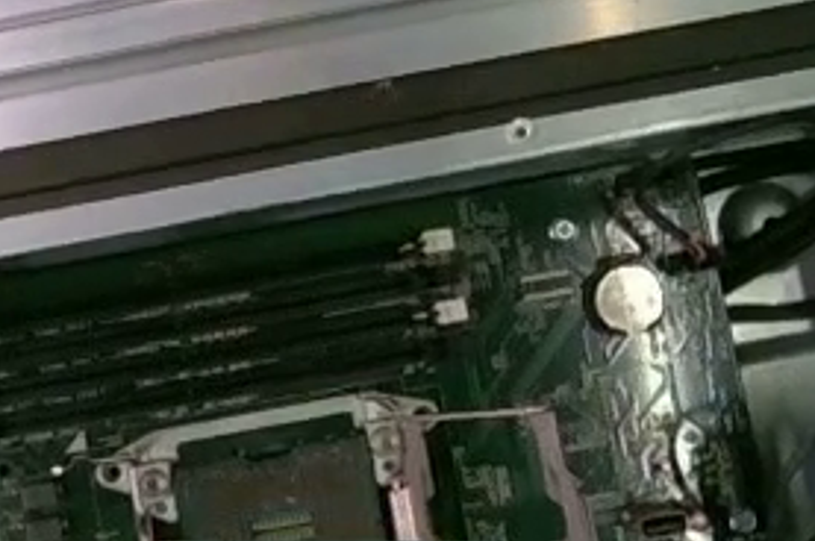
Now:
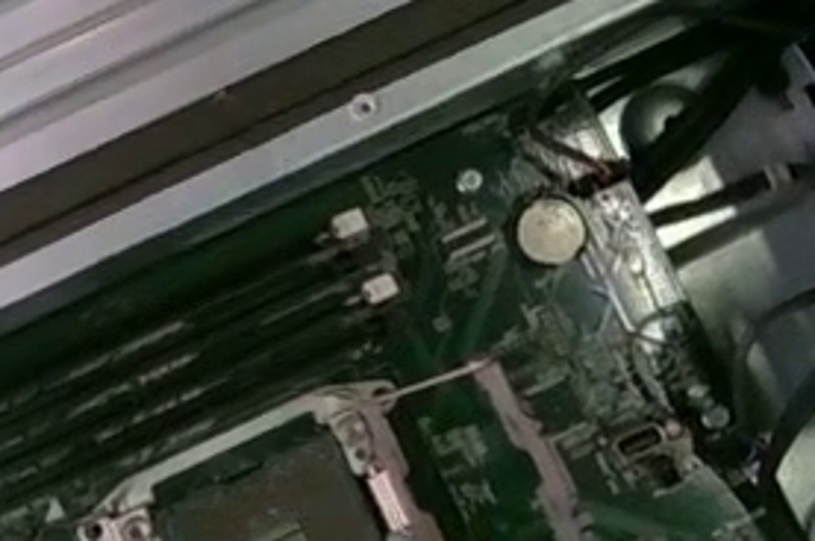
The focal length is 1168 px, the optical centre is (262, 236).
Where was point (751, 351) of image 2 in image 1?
[798, 466]
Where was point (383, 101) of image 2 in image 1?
[537, 131]
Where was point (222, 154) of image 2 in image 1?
[371, 141]
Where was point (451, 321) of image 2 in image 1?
[509, 362]
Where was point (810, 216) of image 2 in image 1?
out of view
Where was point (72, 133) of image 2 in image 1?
[184, 84]
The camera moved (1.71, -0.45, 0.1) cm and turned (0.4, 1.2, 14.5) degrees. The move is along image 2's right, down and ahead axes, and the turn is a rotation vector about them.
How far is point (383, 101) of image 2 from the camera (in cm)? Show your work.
Same point in image 1: (537, 131)
Lens distortion: small
Corrected for the turn = (537, 131) rotated by (-0.4, -1.2, -14.5) degrees = (478, 77)
Disparity in x = 478 - 383 = 95 px
Pixels from centre = 478 - 262 = 216 px
Depth = (focal length · move right - pixels from centre · move ahead) / disparity = (1168 · 1.71 - 216 · 0.1) / 95 = (1997.28 - 21.6) / 95 = 1975.68 / 95 = 20.8 cm
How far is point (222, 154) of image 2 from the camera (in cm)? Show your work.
Same point in image 1: (371, 141)
Lens distortion: small
Corrected for the turn = (371, 141) rotated by (-0.4, -1.2, -14.5) degrees = (320, 128)
Disparity in x = 320 - 222 = 98 px
Pixels from centre = 320 - 262 = 58 px
Depth = (focal length · move right - pixels from centre · move ahead) / disparity = (1168 · 1.71 - 58 · 0.1) / 98 = (1997.28 - 5.8) / 98 = 1991.48 / 98 = 20.3 cm
